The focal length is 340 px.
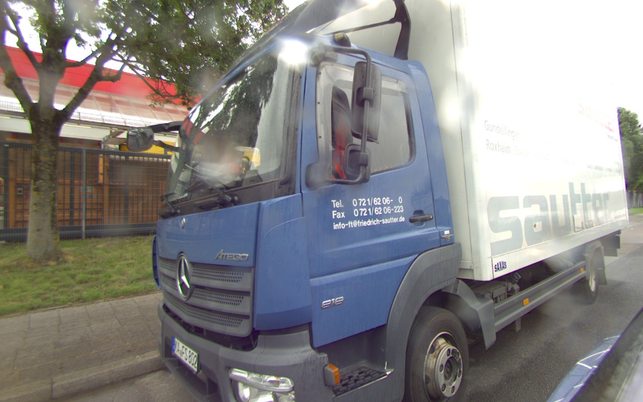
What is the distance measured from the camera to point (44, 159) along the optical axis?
20.6 ft

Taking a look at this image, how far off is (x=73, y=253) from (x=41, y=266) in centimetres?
90

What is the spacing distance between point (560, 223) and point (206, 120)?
376 centimetres

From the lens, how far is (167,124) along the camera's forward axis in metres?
3.22

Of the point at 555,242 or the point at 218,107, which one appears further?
the point at 555,242

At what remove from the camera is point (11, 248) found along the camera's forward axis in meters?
7.64

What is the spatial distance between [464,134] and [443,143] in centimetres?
19

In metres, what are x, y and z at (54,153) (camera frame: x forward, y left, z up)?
(6.38, 5.12, 0.87)

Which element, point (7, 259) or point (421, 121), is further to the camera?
point (7, 259)

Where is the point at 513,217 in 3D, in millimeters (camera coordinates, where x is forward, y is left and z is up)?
(2870, -1630, -132)

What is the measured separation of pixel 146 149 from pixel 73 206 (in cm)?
852

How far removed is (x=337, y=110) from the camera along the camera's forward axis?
3375 millimetres

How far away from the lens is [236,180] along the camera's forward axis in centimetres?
187

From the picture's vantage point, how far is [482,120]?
104 inches

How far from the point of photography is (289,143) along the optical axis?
170 centimetres

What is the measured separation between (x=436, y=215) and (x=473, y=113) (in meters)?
0.84

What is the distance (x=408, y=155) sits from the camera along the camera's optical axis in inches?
94.9

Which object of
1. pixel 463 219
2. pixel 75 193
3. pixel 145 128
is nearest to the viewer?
pixel 463 219

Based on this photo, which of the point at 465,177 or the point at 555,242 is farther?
the point at 555,242

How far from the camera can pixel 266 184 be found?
171 cm

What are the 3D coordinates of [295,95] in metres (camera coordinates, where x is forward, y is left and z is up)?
(1.77, 0.14, 0.53)

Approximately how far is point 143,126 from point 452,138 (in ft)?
8.61

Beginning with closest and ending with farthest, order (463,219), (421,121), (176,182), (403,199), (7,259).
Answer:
(403,199) < (421,121) < (463,219) < (176,182) < (7,259)
